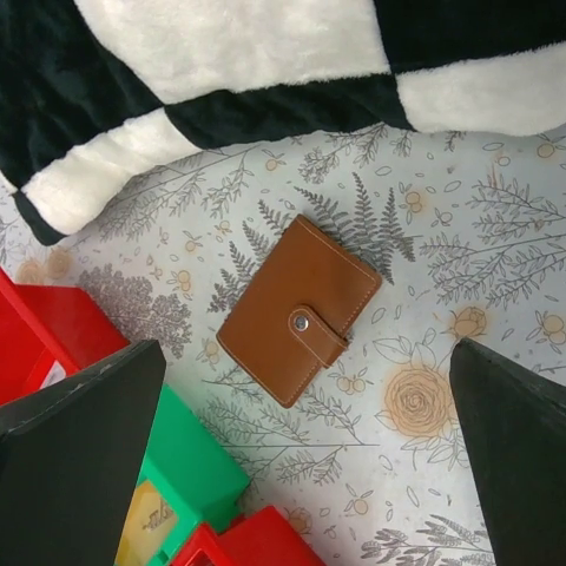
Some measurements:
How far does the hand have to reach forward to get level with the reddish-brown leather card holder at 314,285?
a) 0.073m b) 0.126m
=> b)
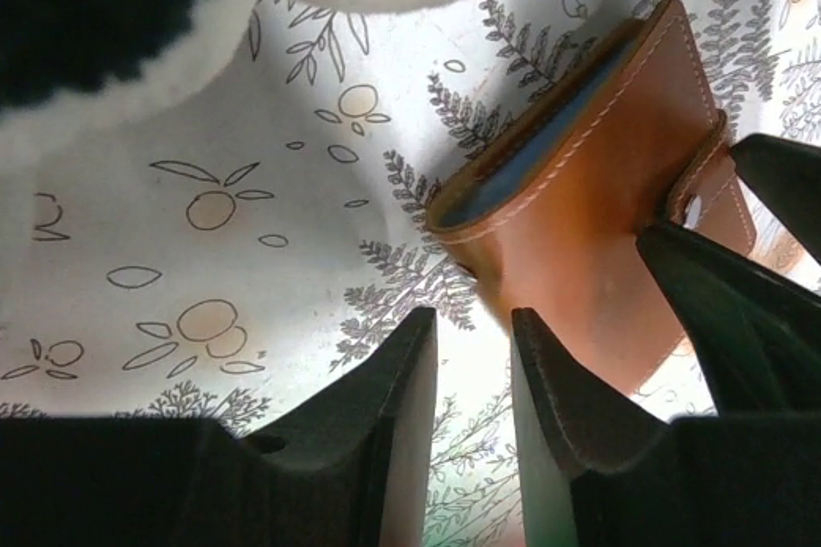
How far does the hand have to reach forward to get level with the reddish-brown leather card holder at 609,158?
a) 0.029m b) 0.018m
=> a)
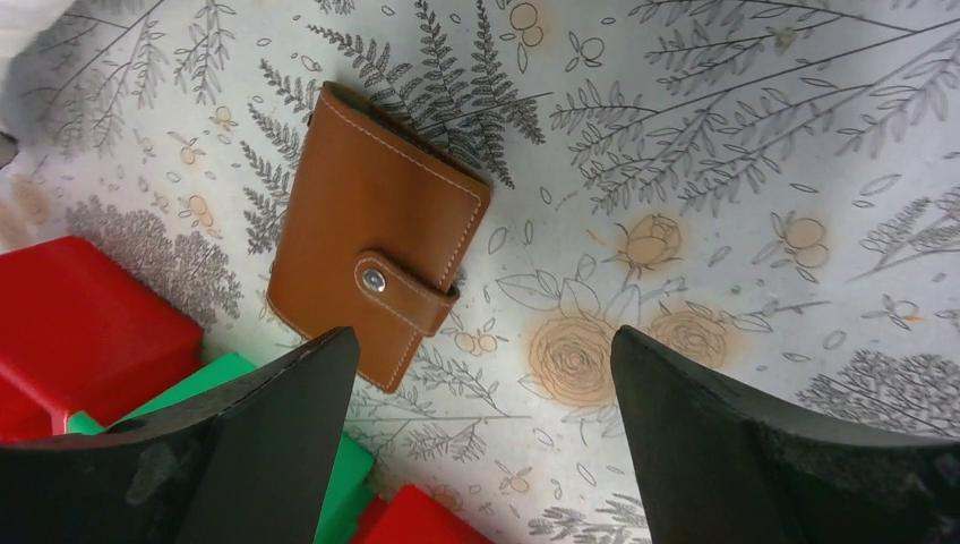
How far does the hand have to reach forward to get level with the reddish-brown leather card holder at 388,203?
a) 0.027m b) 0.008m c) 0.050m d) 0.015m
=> c)
